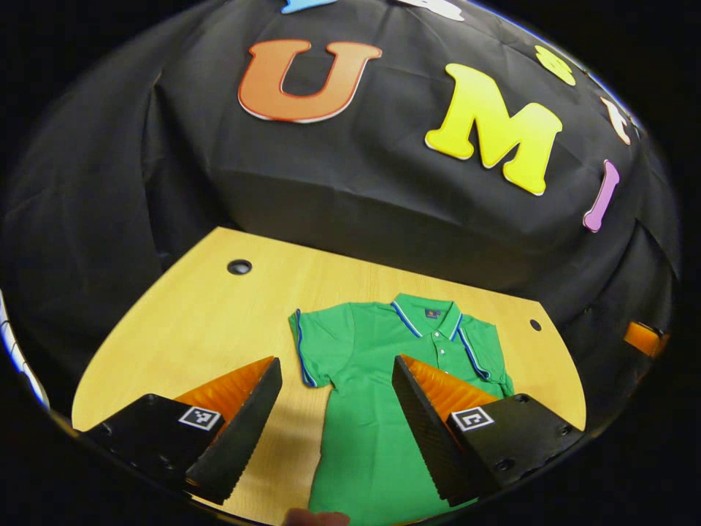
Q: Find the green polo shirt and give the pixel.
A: (382, 387)
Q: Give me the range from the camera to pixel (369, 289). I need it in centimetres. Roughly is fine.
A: 47 cm
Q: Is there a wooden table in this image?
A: yep
